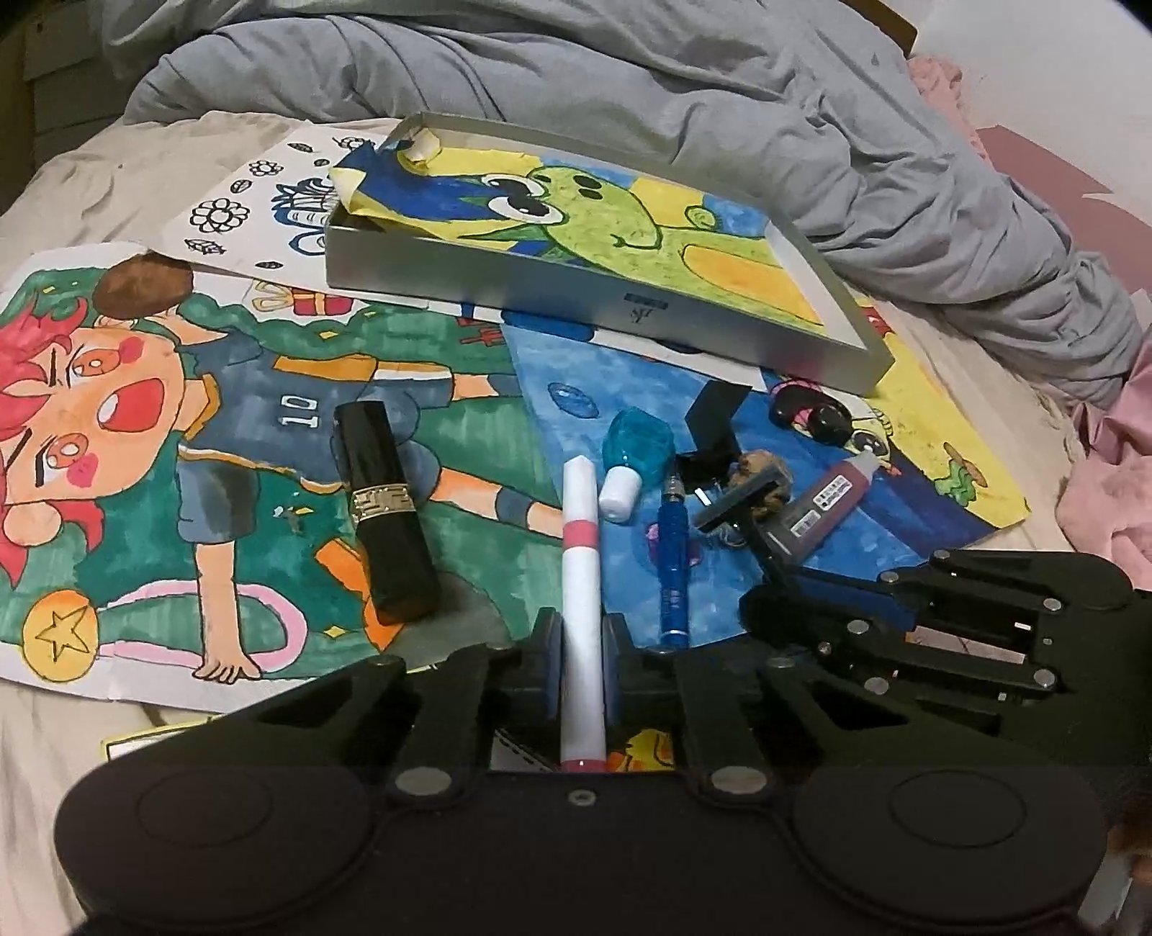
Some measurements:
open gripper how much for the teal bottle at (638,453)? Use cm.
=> ~2.8cm
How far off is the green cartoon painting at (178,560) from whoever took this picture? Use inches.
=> ~5.4in
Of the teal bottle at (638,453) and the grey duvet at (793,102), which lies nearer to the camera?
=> the teal bottle
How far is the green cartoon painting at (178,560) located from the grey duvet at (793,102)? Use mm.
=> ~656mm
